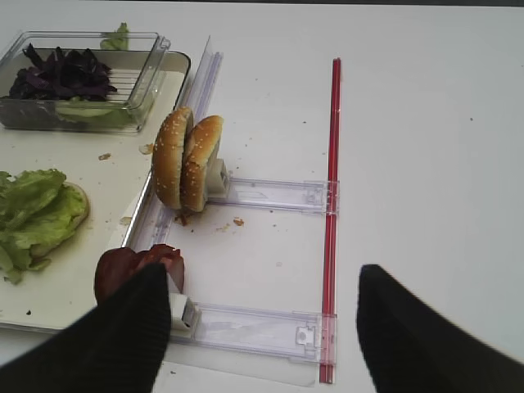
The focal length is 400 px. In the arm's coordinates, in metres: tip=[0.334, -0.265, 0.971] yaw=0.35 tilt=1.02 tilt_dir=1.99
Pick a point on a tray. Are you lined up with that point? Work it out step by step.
Tray: pixel (57, 295)
Where the gripper would land if lowered straight down: below the image
Error right in the image: about -0.203 m
Error up in the image: about 0.090 m
Image right, in the arm's axes = (cos(yaw), sin(yaw)) = (cos(0.35), sin(0.35)) = (0.939, 0.343)
Image up, in the arm's axes = (-sin(yaw), cos(yaw)) = (-0.343, 0.939)
Move = error right * image right + error up * image up = -0.203 * (0.939, 0.343) + 0.090 * (-0.343, 0.939) = (-0.221, 0.015) m
New position = tip + move = (0.334, -0.265) + (-0.221, 0.015) = (0.113, -0.250) m
Distance to move = sqrt((-0.221)^2 + 0.015^2) = 0.222 m
Lined up (within 0.02 m)? 0.222 >= 0.02, so no
